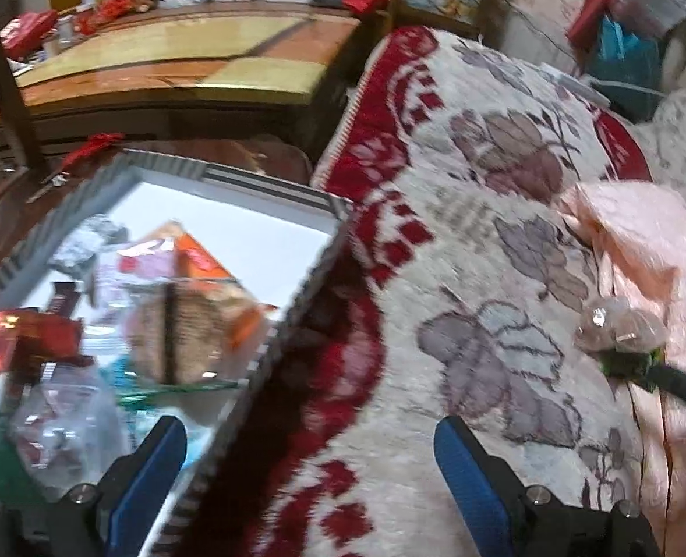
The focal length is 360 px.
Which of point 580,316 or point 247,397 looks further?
point 580,316

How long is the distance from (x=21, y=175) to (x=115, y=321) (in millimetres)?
375

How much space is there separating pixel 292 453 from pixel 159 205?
0.23m

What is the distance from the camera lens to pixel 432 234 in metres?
0.31

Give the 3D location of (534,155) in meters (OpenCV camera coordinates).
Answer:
(0.259, -0.171, 0.413)

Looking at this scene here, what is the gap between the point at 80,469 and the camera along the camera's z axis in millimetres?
112

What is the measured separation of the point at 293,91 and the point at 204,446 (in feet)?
1.52

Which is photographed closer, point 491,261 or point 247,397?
point 247,397

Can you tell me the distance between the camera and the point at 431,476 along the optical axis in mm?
181

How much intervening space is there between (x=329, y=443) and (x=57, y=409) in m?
0.15

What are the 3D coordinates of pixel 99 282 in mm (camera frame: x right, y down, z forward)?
(-140, -2, 173)

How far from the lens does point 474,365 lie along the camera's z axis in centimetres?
22.7

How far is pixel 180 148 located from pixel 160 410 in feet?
0.97

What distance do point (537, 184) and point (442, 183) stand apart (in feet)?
0.55

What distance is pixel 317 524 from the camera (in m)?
0.16

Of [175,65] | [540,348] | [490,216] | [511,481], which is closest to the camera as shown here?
[511,481]

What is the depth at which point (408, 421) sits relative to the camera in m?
0.20

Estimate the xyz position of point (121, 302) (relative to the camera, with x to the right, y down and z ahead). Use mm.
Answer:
(-120, 10, 168)

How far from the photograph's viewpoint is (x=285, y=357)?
0.722 ft

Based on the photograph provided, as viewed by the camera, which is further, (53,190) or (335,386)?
(53,190)

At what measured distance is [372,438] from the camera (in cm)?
19.3

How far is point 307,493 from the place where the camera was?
17.0cm

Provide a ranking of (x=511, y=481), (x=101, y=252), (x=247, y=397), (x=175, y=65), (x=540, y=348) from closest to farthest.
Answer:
(x=511, y=481) → (x=247, y=397) → (x=101, y=252) → (x=540, y=348) → (x=175, y=65)
